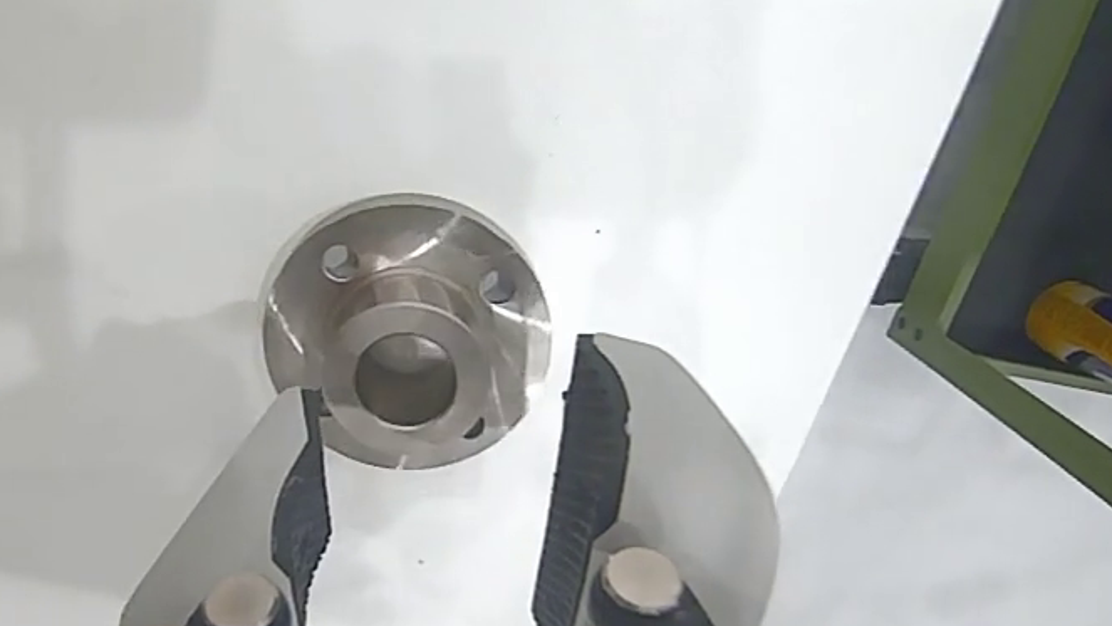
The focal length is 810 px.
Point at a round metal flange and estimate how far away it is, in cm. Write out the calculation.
Position in the image: (406, 354)
Edge pixels: (310, 225), (504, 432)
Size in pixels = sqrt((504 - 310)**2 + (432 - 225)**2) = 284 px
Real size ~ 5.5 cm
Depth = focal length * real size / size in pixels = 810 * 5.5 / 284 = 15.7 cm
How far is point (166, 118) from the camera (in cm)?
14.3
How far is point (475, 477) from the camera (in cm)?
17.9
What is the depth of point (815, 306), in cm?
16.0
